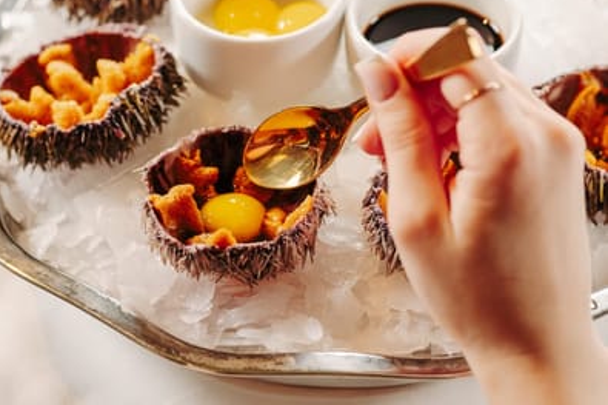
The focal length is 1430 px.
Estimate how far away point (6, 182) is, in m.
0.554
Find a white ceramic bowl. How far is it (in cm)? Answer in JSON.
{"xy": [257, 54], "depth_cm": 54.2}
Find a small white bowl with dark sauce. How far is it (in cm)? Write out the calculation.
Location: (430, 8)
Endpoints: (347, 10), (517, 10)
Size in pixels = 517 − 347 = 170 px
Real size ≈ 6.7 cm
Distance from the camera = focal length × real size ÷ size in pixels = 1430 × 6.7 ÷ 170 = 56.4 cm
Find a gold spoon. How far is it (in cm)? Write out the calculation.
Location: (327, 130)
Endpoints: (247, 173), (474, 37)
Size in pixels = √((474 − 247)² + (173 − 37)²) = 265 px
Real size ≈ 9.3 cm
Distance from the camera = focal length × real size ÷ size in pixels = 1430 × 9.3 ÷ 265 = 50.2 cm
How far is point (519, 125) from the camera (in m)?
0.390
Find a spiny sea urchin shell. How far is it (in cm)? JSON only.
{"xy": [113, 111], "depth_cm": 53.4}
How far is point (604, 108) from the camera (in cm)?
52.3
